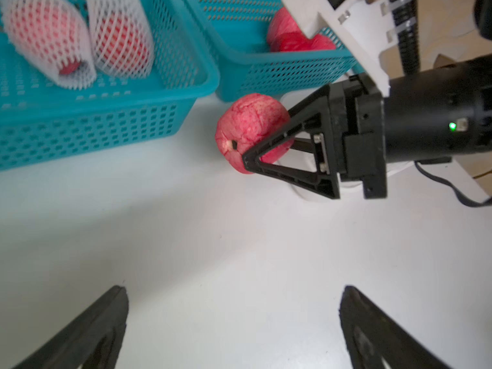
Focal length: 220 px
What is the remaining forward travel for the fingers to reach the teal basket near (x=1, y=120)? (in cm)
The along-axis distance from the fingertips to the teal basket near (x=1, y=120) works out to 8.8 centimeters.
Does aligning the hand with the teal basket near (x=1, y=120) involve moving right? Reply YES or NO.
NO
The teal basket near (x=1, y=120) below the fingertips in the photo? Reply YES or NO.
NO.
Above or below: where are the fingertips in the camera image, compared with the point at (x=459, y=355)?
In the camera image, the fingertips are above the point at (x=459, y=355).
